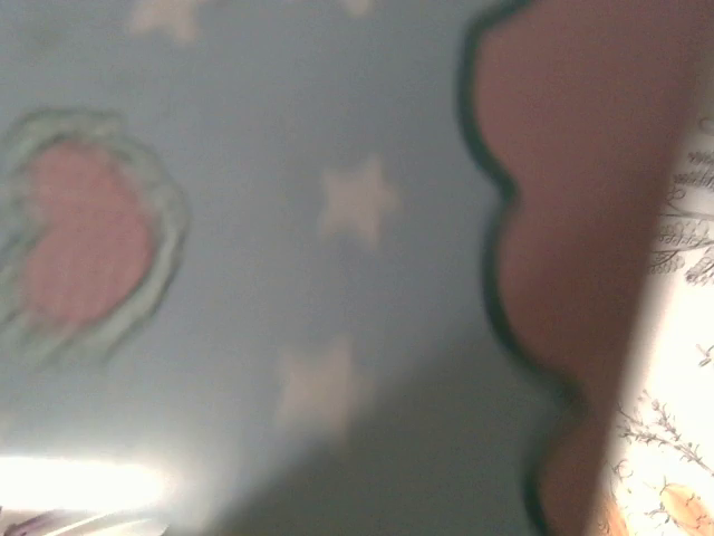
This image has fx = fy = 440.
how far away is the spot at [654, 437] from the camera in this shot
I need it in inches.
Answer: Around 5.5 inches.
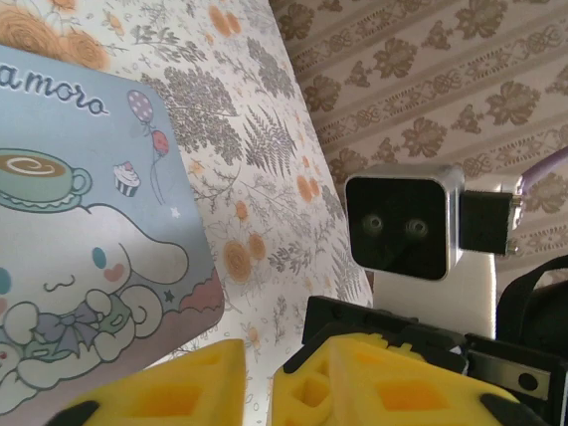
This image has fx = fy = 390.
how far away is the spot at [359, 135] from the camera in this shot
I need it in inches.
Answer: Around 26.9 inches.
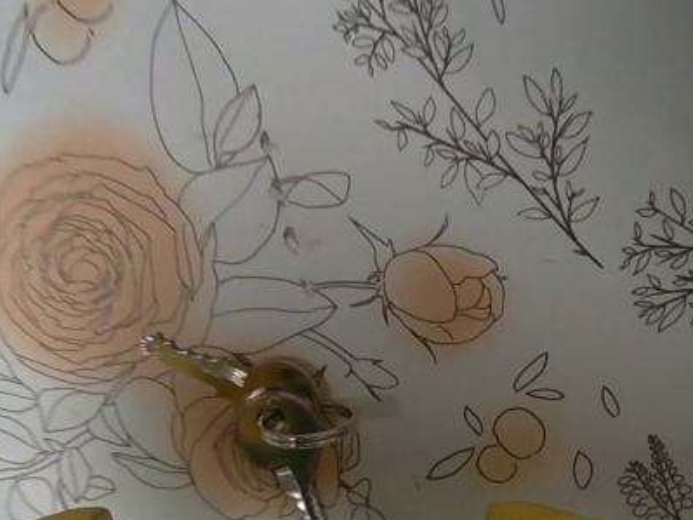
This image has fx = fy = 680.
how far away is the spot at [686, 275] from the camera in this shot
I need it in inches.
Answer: Around 4.2 inches.
